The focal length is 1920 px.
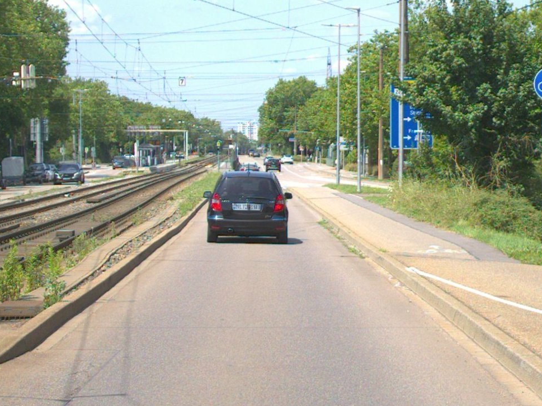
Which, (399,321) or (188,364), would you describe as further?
(399,321)

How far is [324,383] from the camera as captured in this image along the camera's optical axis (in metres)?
13.6

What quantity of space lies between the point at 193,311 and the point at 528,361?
21.7 feet

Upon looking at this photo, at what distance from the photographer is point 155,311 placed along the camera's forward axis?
2056 cm

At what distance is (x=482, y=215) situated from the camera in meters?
43.2

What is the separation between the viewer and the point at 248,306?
2142cm

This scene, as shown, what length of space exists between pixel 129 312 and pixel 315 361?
215 inches

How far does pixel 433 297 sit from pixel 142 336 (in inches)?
237

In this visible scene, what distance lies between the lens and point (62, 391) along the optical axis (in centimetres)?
1306

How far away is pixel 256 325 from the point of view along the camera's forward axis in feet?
62.5

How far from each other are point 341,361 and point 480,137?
3535 centimetres

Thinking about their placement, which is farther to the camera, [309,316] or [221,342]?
[309,316]

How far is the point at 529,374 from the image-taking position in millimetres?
14307

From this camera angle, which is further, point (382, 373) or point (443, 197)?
point (443, 197)

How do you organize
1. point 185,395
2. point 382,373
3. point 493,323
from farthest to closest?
1. point 493,323
2. point 382,373
3. point 185,395

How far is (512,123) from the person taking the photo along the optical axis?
164 ft

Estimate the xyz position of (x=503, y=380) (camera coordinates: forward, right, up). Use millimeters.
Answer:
(13998, 1700, -1294)

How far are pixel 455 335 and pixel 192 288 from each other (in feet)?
24.0

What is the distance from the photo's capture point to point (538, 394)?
13.2 m

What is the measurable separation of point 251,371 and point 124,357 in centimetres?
168

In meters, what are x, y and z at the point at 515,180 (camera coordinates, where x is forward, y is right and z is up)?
(50.54, 6.49, 0.60)

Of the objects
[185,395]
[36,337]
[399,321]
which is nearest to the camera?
[185,395]

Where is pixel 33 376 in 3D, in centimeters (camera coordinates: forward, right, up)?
(1389, -171, -125)
